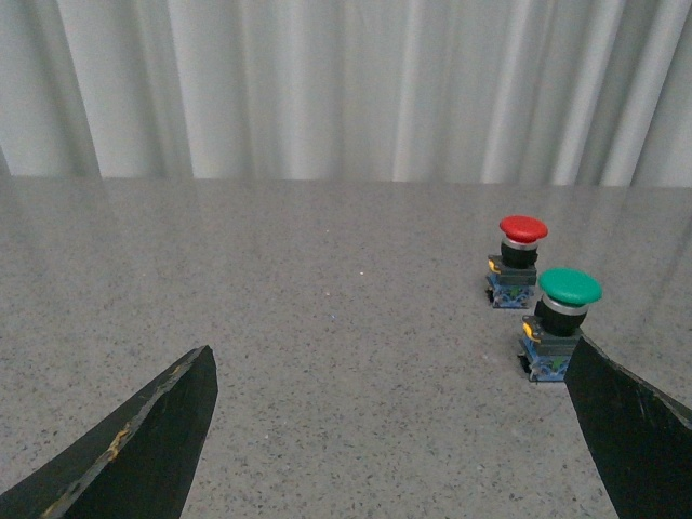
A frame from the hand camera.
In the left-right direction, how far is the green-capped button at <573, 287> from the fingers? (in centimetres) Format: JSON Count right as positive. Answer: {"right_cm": 14}
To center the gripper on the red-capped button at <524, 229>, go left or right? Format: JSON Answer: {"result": "right"}
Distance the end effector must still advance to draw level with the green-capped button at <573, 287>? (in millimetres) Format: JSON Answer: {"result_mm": 151}
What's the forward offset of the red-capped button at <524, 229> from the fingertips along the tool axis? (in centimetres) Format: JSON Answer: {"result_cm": 24}
